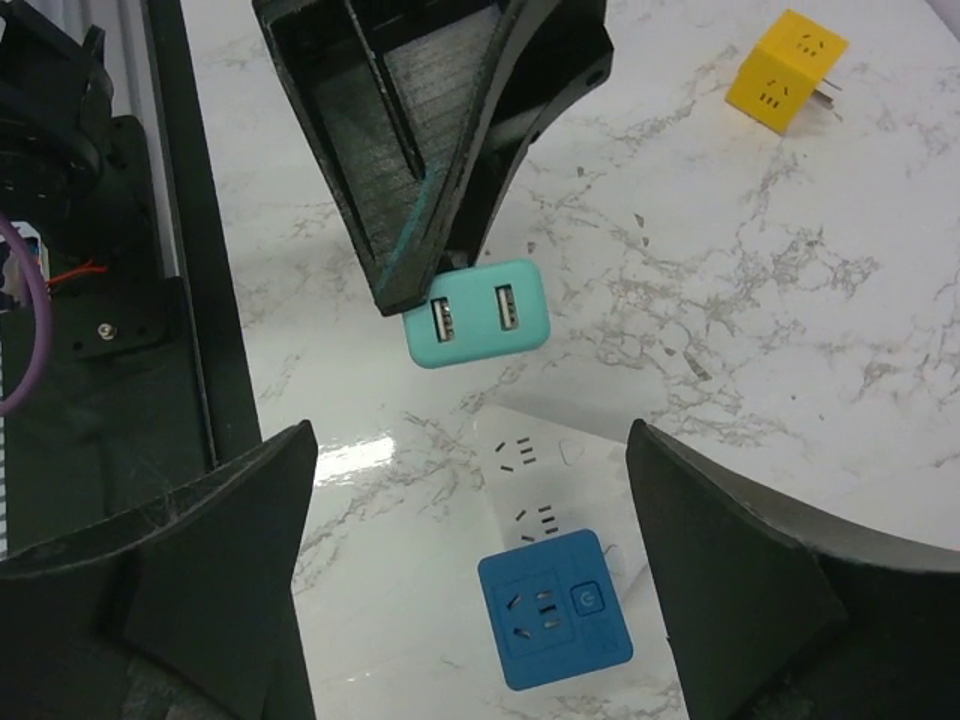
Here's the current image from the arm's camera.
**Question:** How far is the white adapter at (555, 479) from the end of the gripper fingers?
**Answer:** About 20.4 centimetres.

